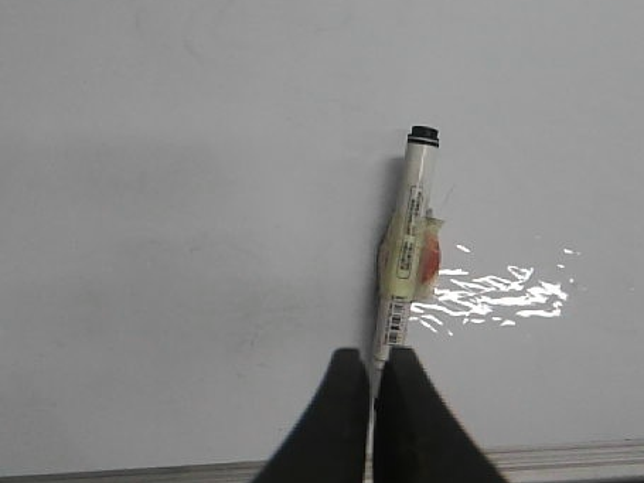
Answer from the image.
sensor-to-point column 9, row 167 distance - 34.2 centimetres.
point column 606, row 306 depth (from camera) - 35.0 centimetres.
true distance point column 9, row 167 to point column 71, row 478 - 14.7 centimetres.
camera-to-point column 631, row 138 distance - 34.9 centimetres.
distance from point column 259, row 395 to point column 606, row 306 - 17.9 centimetres.
point column 368, row 129 distance from point column 152, row 57 - 11.1 centimetres.
